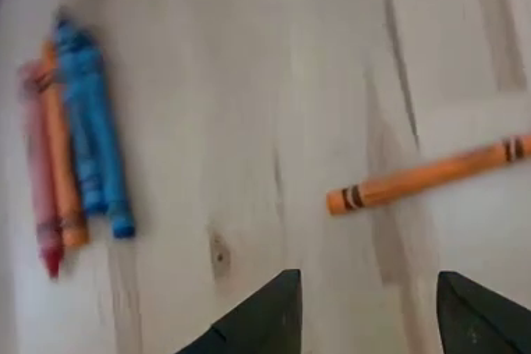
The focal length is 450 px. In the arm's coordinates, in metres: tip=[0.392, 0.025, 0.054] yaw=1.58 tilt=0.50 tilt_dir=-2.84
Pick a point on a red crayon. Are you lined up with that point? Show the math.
Red crayon: pixel (36, 133)
Where the gripper would land: (383, 283)
Error right in the picture ≈ -0.140 m
Error up in the picture ≈ 0.061 m
Picture right, in the arm's axes = (cos(yaw), sin(yaw)) = (cos(1.58), sin(1.58)) = (-0.009, 1.000)
Picture up, in the arm's axes = (-sin(yaw), cos(yaw)) = (-1.000, -0.009)
Move = error right × picture right + error up × picture up = -0.140 × (-0.009, 1.000) + 0.061 × (-1.000, -0.009) = (-0.060, -0.141) m
Target = tip + move = (0.392, 0.025) + (-0.060, -0.141) = (0.332, -0.116) m
Distance to move = √((-0.060)² + (-0.141)²) = 0.153 m
Lined up (within 0.02 m)? 0.153 ≥ 0.02, so no
